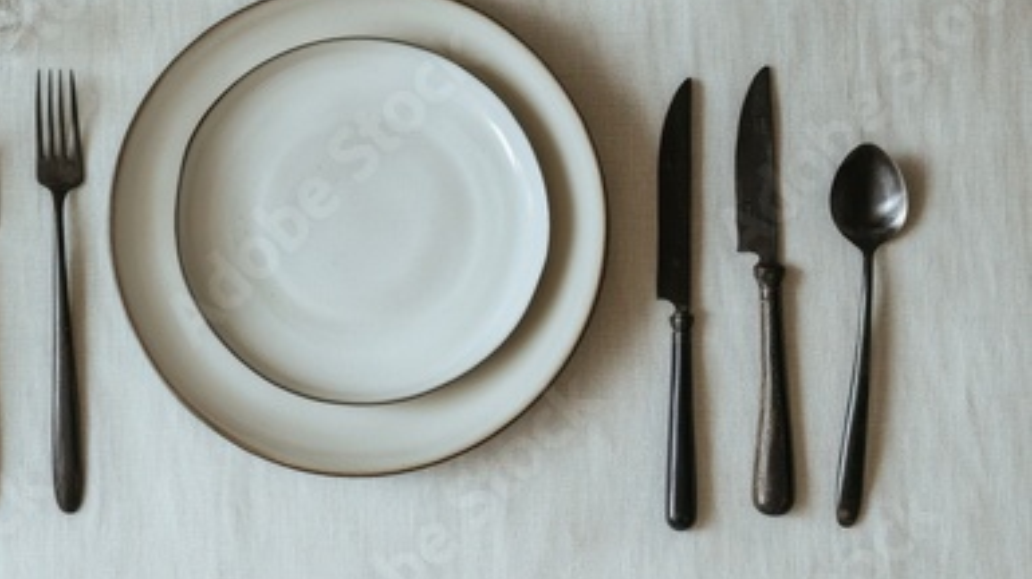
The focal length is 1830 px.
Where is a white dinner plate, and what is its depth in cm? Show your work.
Pixel: (266, 400)
Edge pixels: (127, 138), (583, 331)
Size in the image = sqrt((583 - 127)^2 + (331 - 138)^2) = 495 px
Real size ≈ 24.9 cm
Depth = focal length * real size / size in the image = 1830 * 24.9 / 495 = 92.1 cm
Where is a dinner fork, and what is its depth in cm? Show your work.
Pixel: (62, 178)
Edge pixels: (52, 71), (68, 510)
Size in the image = sqrt((68 - 52)^2 + (510 - 71)^2) = 439 px
Real size ≈ 22.5 cm
Depth = focal length * real size / size in the image = 1830 * 22.5 / 439 = 93.8 cm
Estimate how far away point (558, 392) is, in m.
0.929
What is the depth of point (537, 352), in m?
0.912
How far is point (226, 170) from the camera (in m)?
0.927
